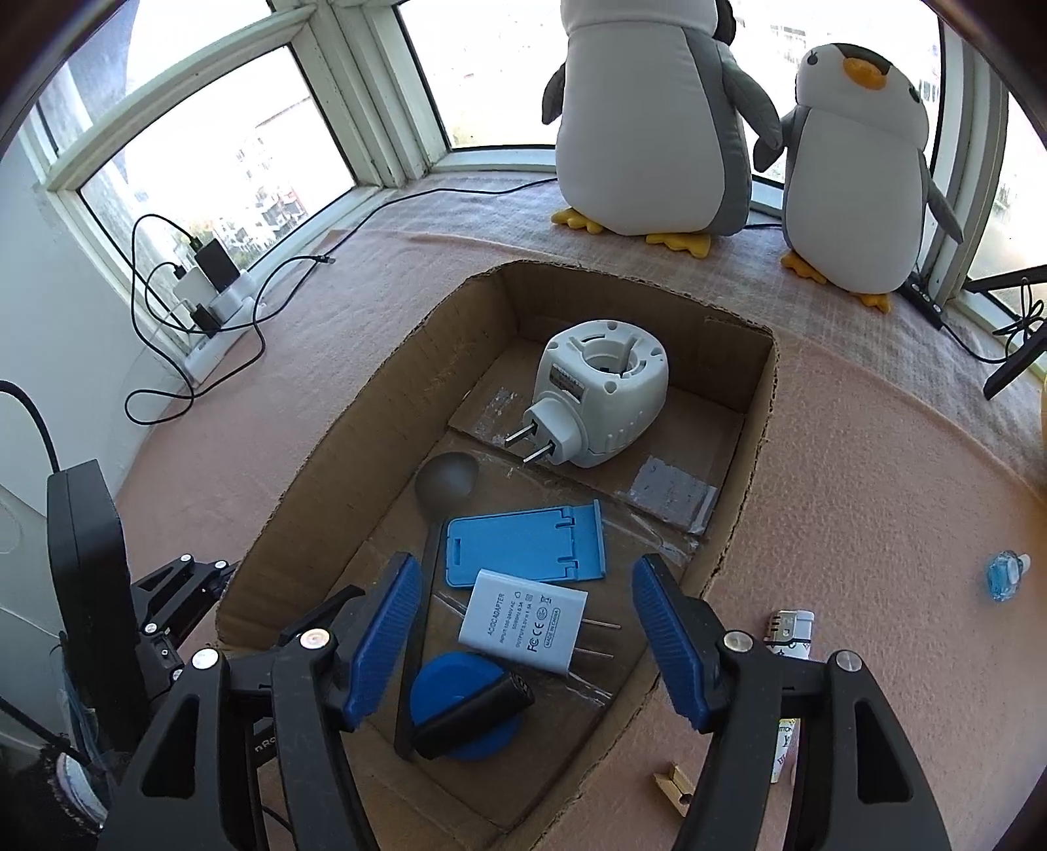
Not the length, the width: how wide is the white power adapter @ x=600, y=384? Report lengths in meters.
Probably around 0.055 metres.
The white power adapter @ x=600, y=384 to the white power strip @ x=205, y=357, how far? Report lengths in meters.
About 0.475 metres.
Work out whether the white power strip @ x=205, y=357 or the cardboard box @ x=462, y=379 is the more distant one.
The white power strip, it's more distant.
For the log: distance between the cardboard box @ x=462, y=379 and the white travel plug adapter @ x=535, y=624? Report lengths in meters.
About 0.149 metres.
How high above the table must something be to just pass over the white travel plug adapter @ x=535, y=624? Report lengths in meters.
Its top is 0.031 metres up.
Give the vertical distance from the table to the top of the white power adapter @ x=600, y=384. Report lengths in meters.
It reaches 0.063 metres.
